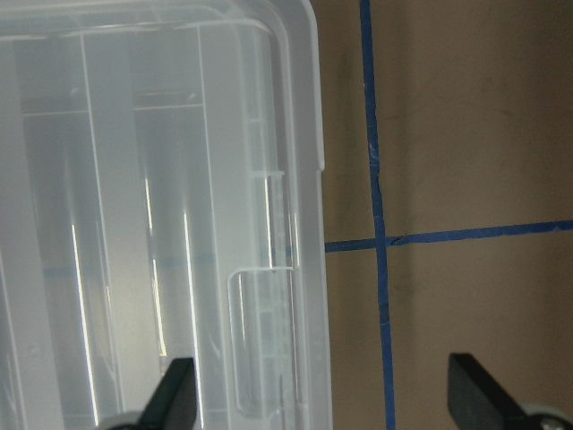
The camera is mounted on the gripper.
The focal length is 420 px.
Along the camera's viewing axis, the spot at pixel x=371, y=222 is 409 millimeters out.
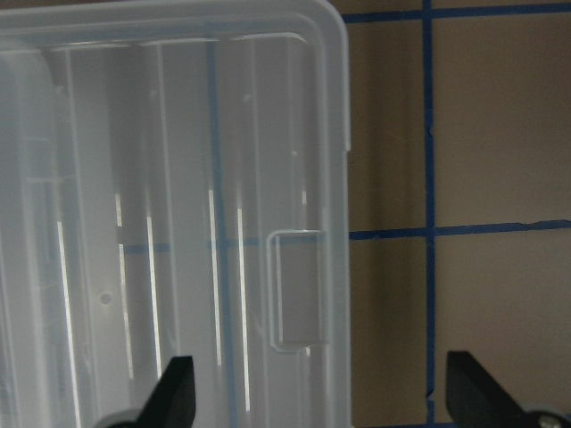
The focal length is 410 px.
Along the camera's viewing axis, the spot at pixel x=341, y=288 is 275 millimeters out.
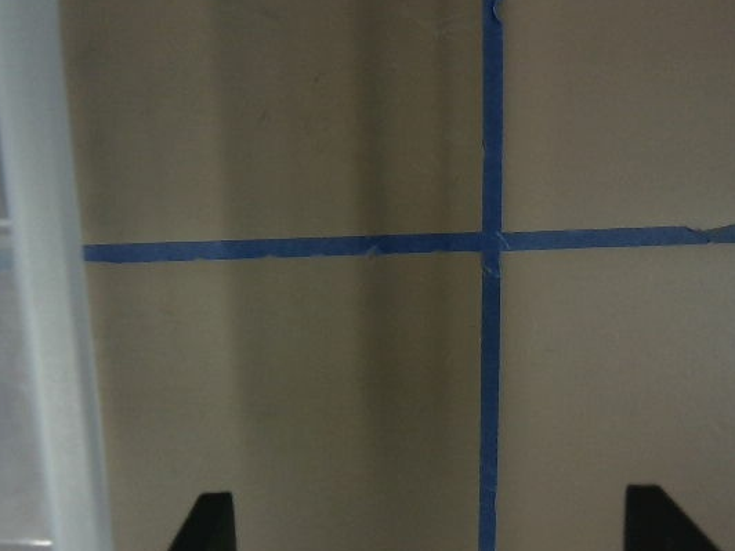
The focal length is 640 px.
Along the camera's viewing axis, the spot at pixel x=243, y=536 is 364 millimeters out.
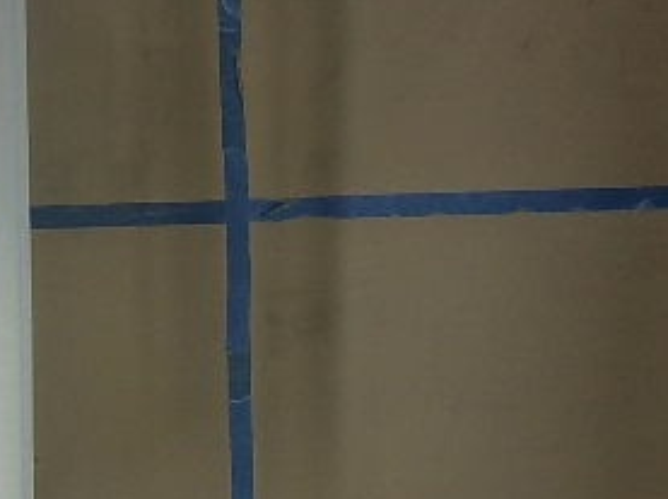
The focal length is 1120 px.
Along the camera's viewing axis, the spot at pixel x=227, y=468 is 497 millimeters out.
